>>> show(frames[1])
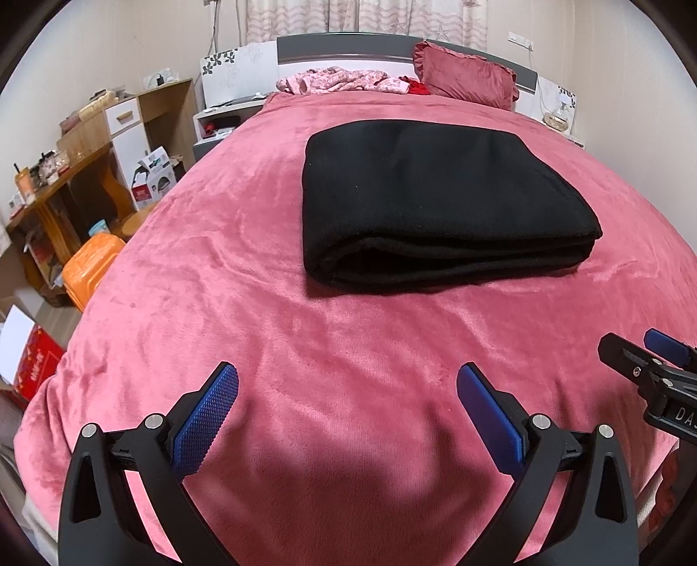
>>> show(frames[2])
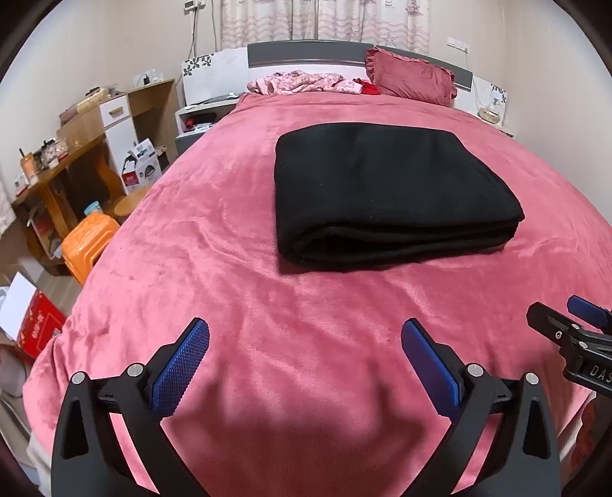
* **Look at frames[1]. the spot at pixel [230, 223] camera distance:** 0.263 metres.
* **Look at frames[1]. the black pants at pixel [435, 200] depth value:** 0.178 metres.
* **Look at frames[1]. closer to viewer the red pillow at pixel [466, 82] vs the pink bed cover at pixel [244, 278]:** The pink bed cover.
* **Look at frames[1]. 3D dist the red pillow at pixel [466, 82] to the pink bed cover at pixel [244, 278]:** 1.776 metres.
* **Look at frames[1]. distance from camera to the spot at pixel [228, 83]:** 1.224 metres.
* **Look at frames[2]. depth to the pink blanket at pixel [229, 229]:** 0.254 metres.
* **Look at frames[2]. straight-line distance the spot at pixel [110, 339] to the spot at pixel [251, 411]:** 0.152 metres.
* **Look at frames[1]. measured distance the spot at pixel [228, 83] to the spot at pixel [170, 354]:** 1.874 metres.
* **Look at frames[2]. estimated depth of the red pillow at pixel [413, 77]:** 1.177 metres.
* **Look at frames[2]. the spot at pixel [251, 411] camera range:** 0.127 metres.
